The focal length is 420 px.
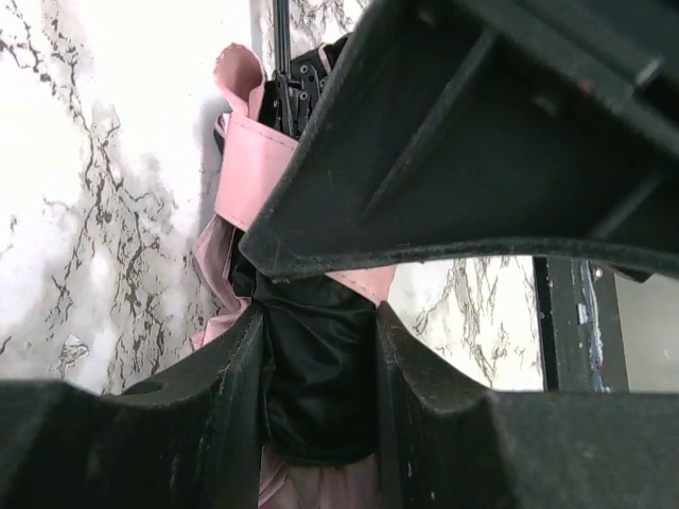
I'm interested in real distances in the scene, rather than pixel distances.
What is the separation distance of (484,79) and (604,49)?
0.076 ft

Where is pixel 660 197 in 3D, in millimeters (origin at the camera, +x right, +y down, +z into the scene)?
(56, -11, 72)

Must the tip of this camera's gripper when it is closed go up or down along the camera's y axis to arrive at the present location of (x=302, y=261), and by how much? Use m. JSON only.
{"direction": "up", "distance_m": 0.018}

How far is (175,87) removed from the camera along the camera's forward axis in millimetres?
149

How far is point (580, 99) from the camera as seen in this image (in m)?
0.07

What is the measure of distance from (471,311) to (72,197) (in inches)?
7.96

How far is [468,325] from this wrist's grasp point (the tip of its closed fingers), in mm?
121

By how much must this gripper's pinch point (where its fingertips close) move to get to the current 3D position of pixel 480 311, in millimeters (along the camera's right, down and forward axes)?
(88, 12, 98)

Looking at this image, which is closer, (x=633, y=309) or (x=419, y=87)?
(x=419, y=87)

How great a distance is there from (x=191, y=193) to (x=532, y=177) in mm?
112

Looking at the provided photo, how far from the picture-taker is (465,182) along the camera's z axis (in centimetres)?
8.9

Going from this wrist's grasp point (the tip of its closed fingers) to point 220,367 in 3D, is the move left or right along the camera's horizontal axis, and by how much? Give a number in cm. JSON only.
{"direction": "left", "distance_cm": 1.9}

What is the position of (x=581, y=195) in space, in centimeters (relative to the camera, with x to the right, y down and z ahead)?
(4.7, -1.2, 8.0)

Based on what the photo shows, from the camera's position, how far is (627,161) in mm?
76

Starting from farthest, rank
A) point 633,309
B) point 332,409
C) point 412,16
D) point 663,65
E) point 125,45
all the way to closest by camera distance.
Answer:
point 633,309 > point 125,45 > point 332,409 > point 412,16 > point 663,65

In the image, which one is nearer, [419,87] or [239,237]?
[419,87]

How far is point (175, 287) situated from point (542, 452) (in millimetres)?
130

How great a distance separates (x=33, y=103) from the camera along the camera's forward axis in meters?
0.12

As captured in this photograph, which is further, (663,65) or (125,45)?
(125,45)

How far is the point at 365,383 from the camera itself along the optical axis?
0.397ft

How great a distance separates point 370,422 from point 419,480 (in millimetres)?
60

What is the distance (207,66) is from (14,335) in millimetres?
112

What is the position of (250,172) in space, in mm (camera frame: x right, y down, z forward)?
(-27, -26, 122)

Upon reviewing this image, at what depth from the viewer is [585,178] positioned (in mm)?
80

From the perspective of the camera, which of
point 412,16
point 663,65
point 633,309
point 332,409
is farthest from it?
point 633,309

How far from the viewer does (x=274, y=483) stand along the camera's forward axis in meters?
0.12

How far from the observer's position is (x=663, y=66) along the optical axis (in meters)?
0.06
